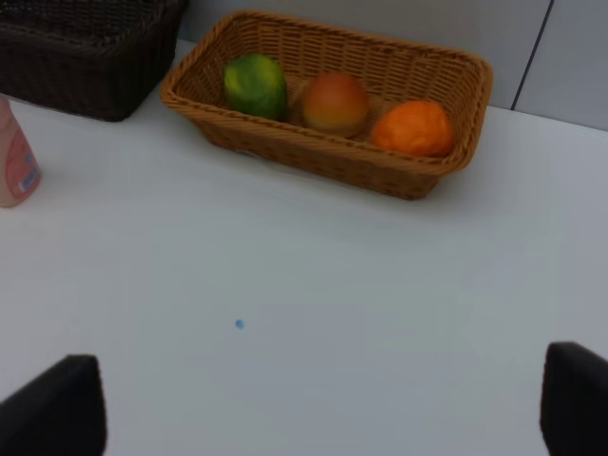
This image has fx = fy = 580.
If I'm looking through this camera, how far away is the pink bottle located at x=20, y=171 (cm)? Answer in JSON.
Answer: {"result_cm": 49.0}
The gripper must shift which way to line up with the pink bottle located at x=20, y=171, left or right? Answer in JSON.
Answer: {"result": "left"}
